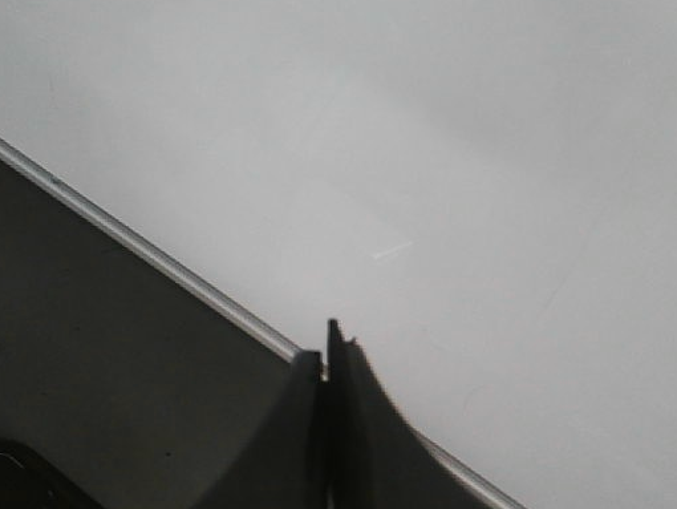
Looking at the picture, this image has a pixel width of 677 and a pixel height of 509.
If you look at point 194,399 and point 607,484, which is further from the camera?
point 194,399

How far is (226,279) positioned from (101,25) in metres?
0.199

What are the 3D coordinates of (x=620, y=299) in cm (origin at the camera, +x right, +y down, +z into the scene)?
(16.0, 2.5, 38.1)

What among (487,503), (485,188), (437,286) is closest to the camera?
(485,188)

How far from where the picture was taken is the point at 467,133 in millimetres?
373

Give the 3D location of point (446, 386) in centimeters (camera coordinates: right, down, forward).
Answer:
(7.3, 8.9, 45.4)

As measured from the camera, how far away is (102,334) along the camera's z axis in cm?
118.0

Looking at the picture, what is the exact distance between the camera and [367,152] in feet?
1.321

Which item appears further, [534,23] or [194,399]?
[194,399]

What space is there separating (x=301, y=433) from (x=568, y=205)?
0.317 m

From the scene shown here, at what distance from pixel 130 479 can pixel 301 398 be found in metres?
1.117

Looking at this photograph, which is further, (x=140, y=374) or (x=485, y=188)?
(x=140, y=374)

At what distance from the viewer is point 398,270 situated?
430 millimetres

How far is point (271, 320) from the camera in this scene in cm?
49.1

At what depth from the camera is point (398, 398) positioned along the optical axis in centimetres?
47.6

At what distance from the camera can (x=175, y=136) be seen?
45.3 centimetres

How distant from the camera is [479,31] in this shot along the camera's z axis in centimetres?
34.7

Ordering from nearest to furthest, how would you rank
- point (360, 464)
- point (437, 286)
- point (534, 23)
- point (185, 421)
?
point (360, 464), point (534, 23), point (437, 286), point (185, 421)

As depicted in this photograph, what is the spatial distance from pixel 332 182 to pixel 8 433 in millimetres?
936

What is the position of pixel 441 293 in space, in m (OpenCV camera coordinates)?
(0.066, 0.025, 0.425)

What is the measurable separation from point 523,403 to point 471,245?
0.114 metres

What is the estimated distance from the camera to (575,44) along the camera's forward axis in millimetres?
332

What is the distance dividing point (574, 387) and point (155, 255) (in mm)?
311
